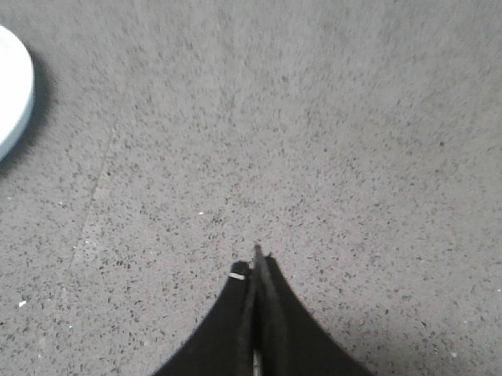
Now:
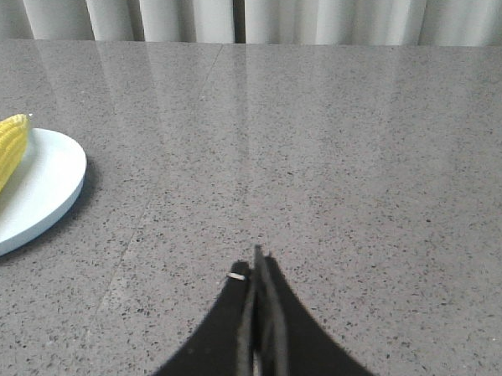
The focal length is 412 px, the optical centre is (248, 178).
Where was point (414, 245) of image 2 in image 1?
[423, 177]
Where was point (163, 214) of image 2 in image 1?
[135, 138]
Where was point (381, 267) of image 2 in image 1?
[385, 206]
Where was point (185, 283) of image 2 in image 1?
[167, 229]
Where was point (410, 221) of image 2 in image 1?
[421, 145]
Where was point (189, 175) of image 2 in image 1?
[163, 81]
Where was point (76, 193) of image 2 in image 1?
[27, 110]
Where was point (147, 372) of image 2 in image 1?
[132, 335]
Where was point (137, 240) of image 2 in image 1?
[108, 174]
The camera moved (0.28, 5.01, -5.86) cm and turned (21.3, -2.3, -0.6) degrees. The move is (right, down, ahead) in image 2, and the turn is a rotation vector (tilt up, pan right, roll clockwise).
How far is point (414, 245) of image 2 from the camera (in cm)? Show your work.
In image 1: (423, 177)
Lens distortion: small
Without the rotation = (423, 177) rotated by (-21.3, 2.3, 0.6) degrees = (456, 341)
Parallax in y = 341 - 245 = 96 px
Pixels from centre = 341 - 178 = 163 px
Depth = (focal length * move down - pixels from centre * move ahead) / parallax = (412 * 5.01 - 163 * (-5.86)) / 96 = (2064.12 - (-955.18)) / 96 = 3019.3 / 96 = 31.5 cm
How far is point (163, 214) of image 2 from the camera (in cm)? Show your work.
In image 1: (135, 138)
Lens distortion: small
Without the rotation = (135, 138) rotated by (-21.3, 2.3, 0.6) degrees = (149, 293)
Parallax in y = 293 - 214 = 79 px
Pixels from centre = 293 - 178 = 115 px
Depth = (focal length * move down - pixels from centre * move ahead) / parallax = (412 * 5.01 - 115 * (-5.86)) / 79 = (2064.12 - (-673.9)) / 79 = 2738.02 / 79 = 34.7 cm
